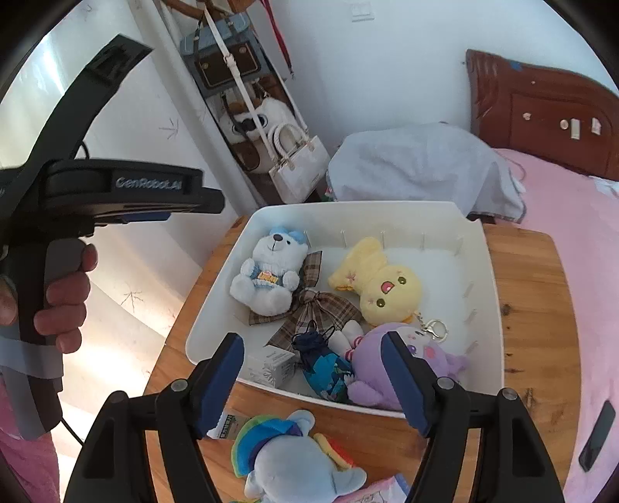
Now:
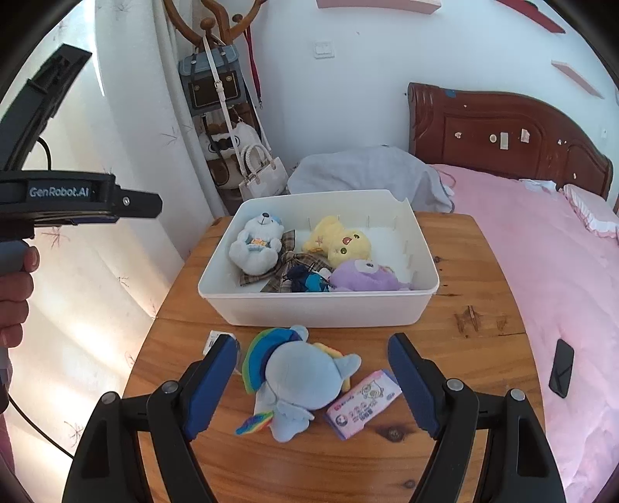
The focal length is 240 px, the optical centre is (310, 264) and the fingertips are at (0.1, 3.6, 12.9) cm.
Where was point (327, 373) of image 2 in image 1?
[322, 485]
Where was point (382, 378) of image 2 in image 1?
[390, 490]
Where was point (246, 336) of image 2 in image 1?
[245, 401]
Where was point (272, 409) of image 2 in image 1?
[259, 498]
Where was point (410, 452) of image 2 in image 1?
out of view
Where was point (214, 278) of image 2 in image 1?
[211, 324]
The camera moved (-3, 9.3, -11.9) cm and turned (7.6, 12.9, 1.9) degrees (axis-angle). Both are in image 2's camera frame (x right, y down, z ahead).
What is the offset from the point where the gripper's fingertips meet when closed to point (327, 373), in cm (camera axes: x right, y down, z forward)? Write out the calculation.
In image 1: (322, 485)
Lens distortion: too large to triangulate
Estimated depth ≈ 22.6 cm
Right of the camera ≈ 1.7 cm
Down from the camera ≈ 11.1 cm
From the fingertips = (right, down, depth) − fingertips = (1.7, 11.1, 22.6) − (0.1, 3.6, 12.9) = (1.6, 7.5, 9.7) cm
If I closed now, would that point be between the fingertips? no
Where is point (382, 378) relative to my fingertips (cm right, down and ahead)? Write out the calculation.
In image 1: (390, 490)
Lens distortion: too large to triangulate
Estimated depth ≈ 23.5 cm
Right of the camera ≈ 7.9 cm
Down from the camera ≈ 12.6 cm
From the fingertips = (right, down, depth) − fingertips = (7.9, 12.6, 23.5) − (0.1, 3.6, 12.9) = (7.8, 9.0, 10.6) cm
If I closed now, would that point be between the fingertips? no
